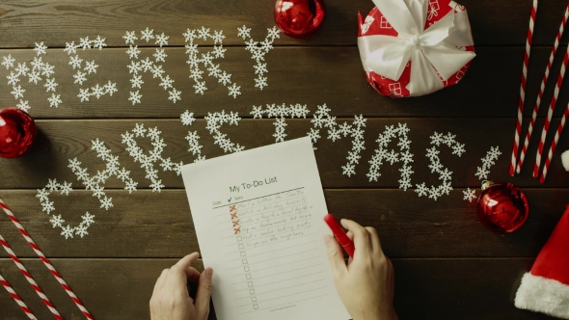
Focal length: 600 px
How wide does the red marker near <339, 234> measure?
Answer: 1.5cm.
How wide is the red christmas ornament ball near <502, 207> from the gripper's point of view?
Answer: 7.5cm.
